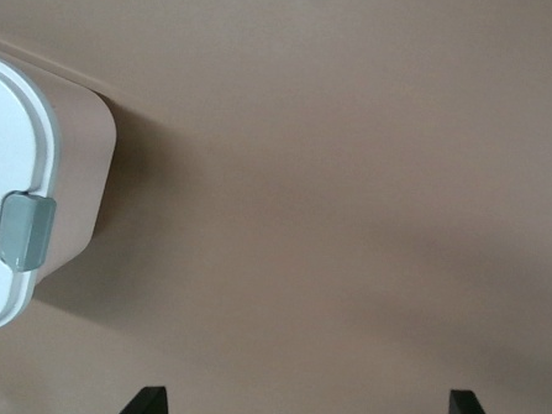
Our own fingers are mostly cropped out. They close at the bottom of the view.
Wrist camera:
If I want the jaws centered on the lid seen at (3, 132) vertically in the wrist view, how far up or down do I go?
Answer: Move 108 mm up.
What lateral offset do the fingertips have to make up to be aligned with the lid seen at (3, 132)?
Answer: Estimate: 243 mm to the left.
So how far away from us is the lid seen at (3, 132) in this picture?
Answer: The depth is 354 mm.
